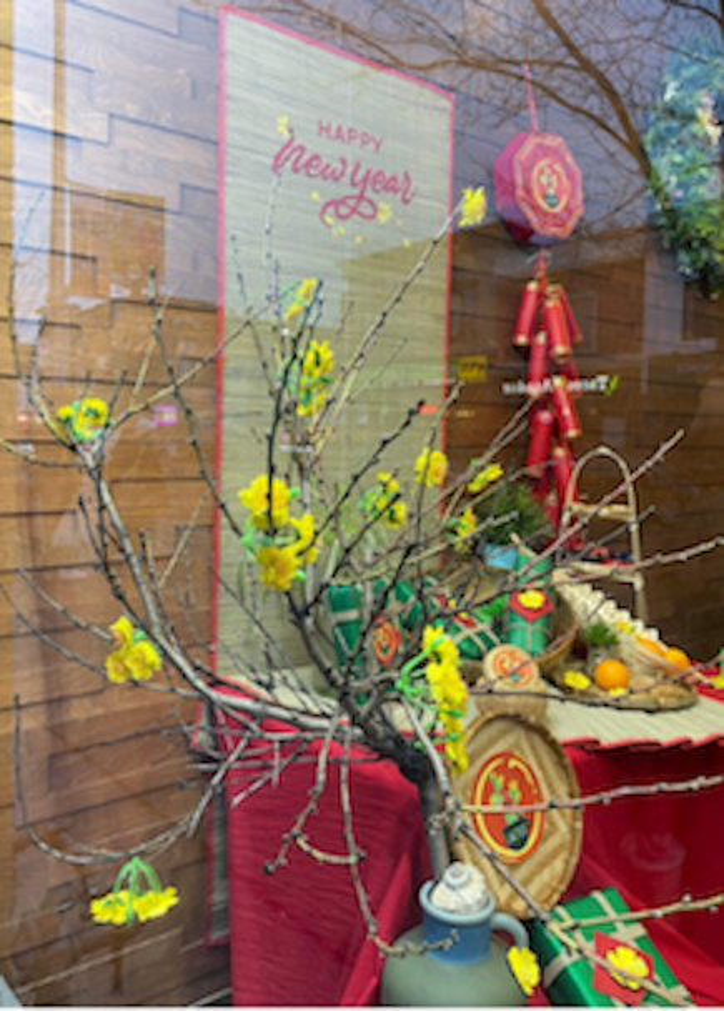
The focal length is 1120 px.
<question>narrower than 0.38 meters, the hanging paper lantern at pixel (538, 187)?
(A) No
(B) Yes</question>
<answer>B</answer>
<question>how long the red hanging firecracker decoration at pixel (543, 305) is?
(A) 0.6 meters
(B) 0.4 meters
(C) 1.0 meters
(D) 0.2 meters</question>
<answer>C</answer>
<question>What's the end-to-end length of the woven basket at pixel (540, 831)?
(A) 0.2 meters
(B) 0.3 meters</question>
<answer>B</answer>
<question>For this image, determine the depth of the hanging paper lantern at pixel (538, 187).
(A) 2.5 meters
(B) 5.0 meters
(C) 1.7 meters
(D) 3.5 meters</question>
<answer>A</answer>
